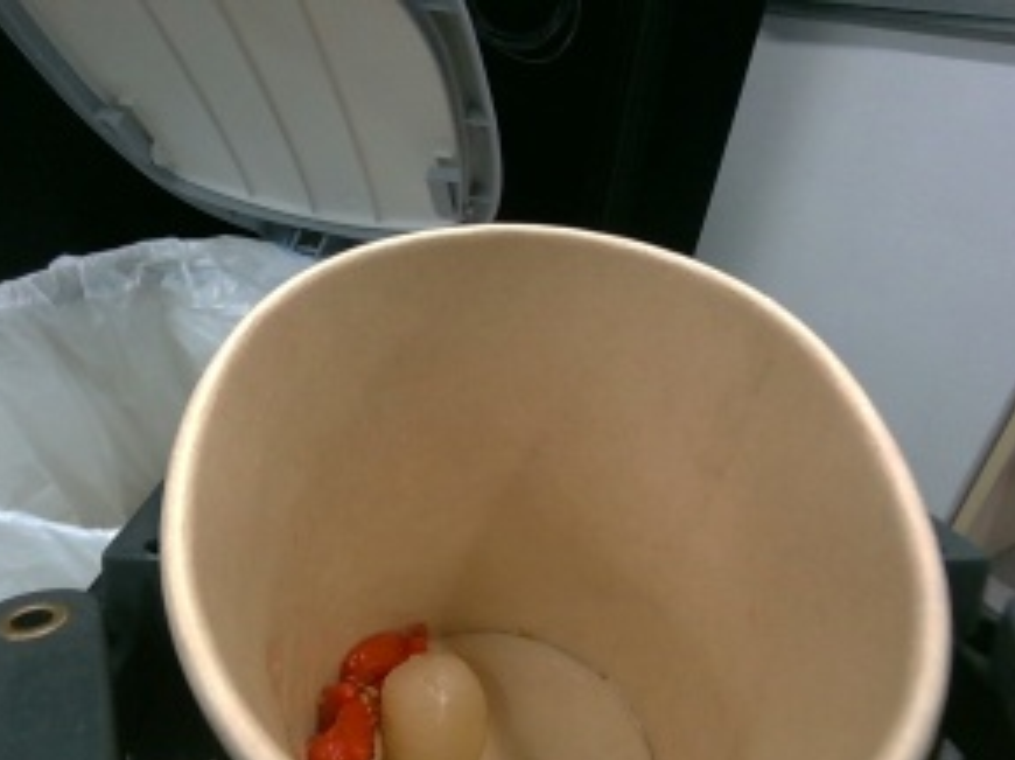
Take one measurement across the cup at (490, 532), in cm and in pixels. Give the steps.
Actual size ≈ 7.1 cm
Endpoints: (162, 532), (932, 532)
Size in pixels = 932 - 162 = 770 px
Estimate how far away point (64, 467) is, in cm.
33.7
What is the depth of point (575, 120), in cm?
146.6
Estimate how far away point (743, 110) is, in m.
1.527
